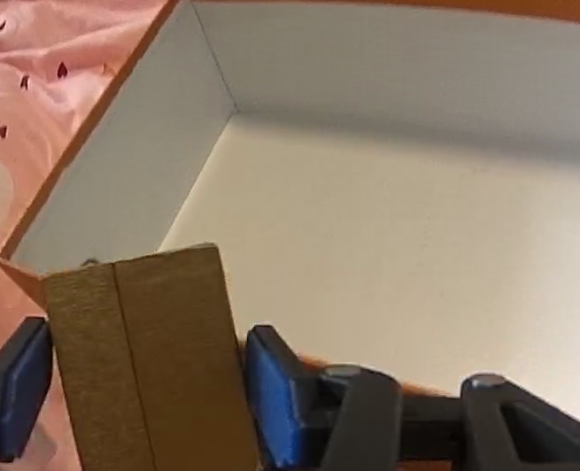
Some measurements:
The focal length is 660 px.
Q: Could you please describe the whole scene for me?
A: A gripper with blue and black parts is at the bottom of the view, with a brown block-shaped object between its fingers. Behind it is an open, empty-looking box with a white interior and orange-brown edges. Pink fabric with small dark marks is visible on the left.
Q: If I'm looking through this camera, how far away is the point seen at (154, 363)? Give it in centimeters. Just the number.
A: 13.7
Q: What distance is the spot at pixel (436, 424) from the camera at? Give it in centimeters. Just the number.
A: 9.2
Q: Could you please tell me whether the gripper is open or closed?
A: Partly open, around an object.
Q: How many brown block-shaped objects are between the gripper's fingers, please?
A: Just one.
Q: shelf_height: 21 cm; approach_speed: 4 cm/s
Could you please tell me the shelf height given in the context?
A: The shelf height given is 21 cm.
